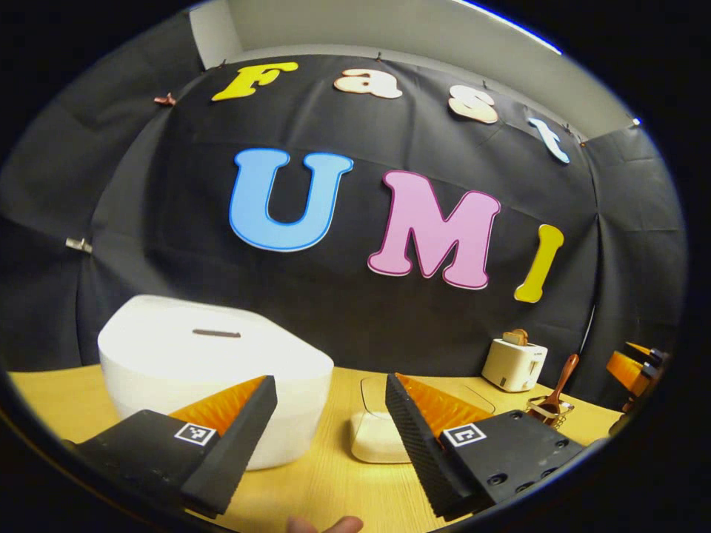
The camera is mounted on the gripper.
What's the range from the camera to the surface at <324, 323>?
Roughly 0.605 metres.
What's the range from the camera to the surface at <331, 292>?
Roughly 0.598 metres.
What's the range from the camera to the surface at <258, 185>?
Roughly 0.566 metres.
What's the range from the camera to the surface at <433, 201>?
Roughly 0.585 metres.
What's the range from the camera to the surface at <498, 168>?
Roughly 0.591 metres.
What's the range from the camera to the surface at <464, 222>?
Roughly 0.590 metres.
